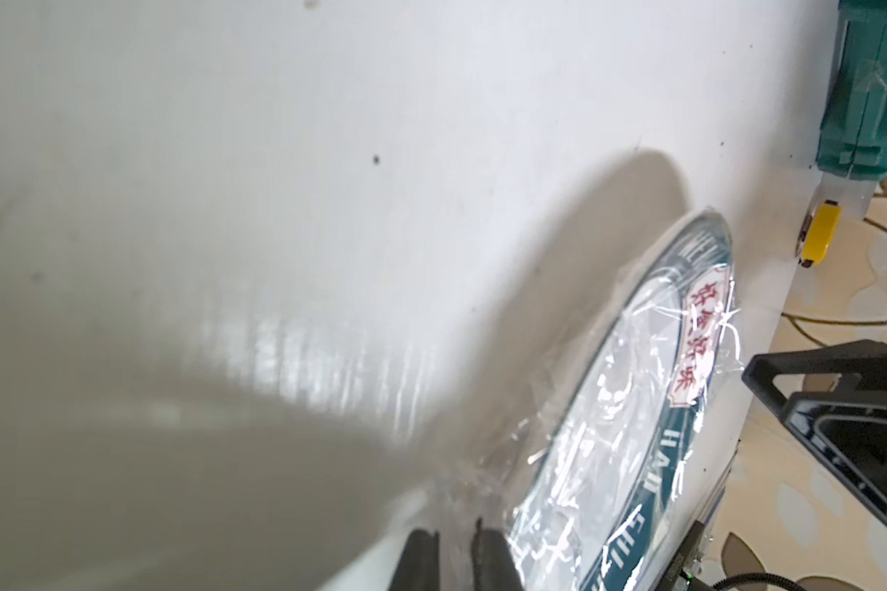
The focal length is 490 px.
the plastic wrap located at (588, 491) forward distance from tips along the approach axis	4 cm
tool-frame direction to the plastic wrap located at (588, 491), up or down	down
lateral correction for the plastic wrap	right
